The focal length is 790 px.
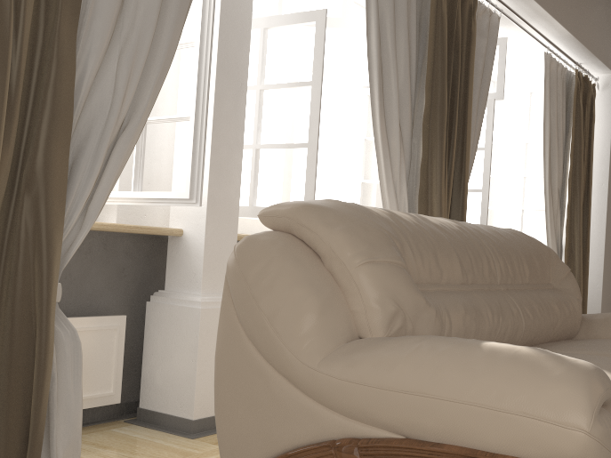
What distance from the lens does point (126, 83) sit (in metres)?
2.30

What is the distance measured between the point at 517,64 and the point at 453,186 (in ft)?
8.18

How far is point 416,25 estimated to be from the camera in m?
3.79

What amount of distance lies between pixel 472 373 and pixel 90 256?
192 centimetres

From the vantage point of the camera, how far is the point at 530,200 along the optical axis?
21.5ft

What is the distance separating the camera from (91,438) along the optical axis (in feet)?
9.63

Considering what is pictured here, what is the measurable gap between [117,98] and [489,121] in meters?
3.27

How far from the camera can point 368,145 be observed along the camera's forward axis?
503 cm

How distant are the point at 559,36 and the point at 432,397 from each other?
13.9 feet

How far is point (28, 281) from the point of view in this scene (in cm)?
203

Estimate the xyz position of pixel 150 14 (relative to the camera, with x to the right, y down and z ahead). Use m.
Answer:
(-0.46, -0.64, 2.37)

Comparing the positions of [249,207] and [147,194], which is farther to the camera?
[249,207]

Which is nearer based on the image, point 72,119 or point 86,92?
point 72,119

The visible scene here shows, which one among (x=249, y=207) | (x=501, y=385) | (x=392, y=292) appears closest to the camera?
(x=501, y=385)

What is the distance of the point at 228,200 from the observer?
3.26 meters

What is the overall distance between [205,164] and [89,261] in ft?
1.97

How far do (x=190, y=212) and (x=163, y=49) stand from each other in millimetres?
903

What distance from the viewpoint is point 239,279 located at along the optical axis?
208cm

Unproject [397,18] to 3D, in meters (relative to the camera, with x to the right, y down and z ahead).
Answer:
(0.43, -0.98, 3.67)

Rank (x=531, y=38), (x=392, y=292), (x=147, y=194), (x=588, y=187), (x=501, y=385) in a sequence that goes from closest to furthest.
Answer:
(x=501, y=385)
(x=392, y=292)
(x=147, y=194)
(x=531, y=38)
(x=588, y=187)

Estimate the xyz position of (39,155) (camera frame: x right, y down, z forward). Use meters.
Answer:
(-0.67, -0.19, 2.03)

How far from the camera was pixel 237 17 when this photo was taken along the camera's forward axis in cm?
326

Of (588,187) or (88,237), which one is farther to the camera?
(588,187)
